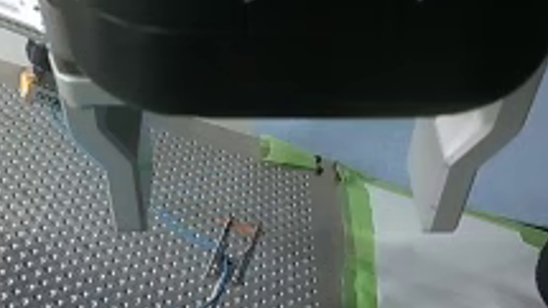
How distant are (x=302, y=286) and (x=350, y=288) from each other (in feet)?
0.206

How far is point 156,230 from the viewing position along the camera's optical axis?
0.849 meters

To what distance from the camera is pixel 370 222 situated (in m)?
1.021

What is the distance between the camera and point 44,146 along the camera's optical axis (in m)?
0.909

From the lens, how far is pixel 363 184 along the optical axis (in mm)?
1101

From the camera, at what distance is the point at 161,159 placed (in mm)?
973

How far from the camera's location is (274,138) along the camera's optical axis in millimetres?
1121

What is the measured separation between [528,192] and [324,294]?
50.8 cm

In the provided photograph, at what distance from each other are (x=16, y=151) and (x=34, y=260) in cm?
18.6

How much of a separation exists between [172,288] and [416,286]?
0.319 meters

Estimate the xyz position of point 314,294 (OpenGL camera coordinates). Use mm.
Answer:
(45, -154, -851)

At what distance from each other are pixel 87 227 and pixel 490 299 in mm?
506

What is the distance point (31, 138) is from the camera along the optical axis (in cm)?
91.3

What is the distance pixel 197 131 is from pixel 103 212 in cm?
25.7

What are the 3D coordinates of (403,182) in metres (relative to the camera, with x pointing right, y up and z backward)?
(0.192, -0.042, -1.159)

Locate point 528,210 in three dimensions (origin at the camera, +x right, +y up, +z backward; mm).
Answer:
(386, -86, -1202)

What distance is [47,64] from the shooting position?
0.753 metres

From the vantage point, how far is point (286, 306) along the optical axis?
81.8 cm

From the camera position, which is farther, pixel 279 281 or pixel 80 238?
pixel 279 281
